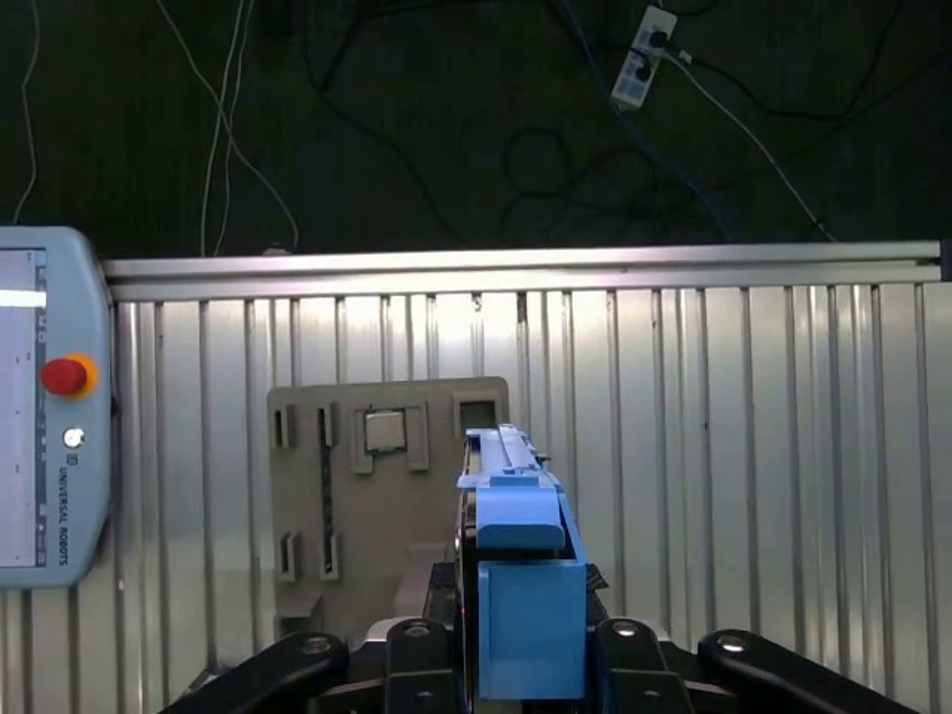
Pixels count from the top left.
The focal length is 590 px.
If I stand where the camera is, which way do I move my hand to go from the small silver chip @ 387,429 to the teach pendant, right or left?
left
Reading the picture like a line of English text, which of the disk or the teach pendant would you reach last?
the disk
If the grey fixture were put where the disk is and the disk where the grey fixture is, would the disk be moving away from the camera?
yes
If this were one lens of a stereo pair, which would show the larger disparity between left and right images: the disk or the small silver chip @ 387,429?
the disk
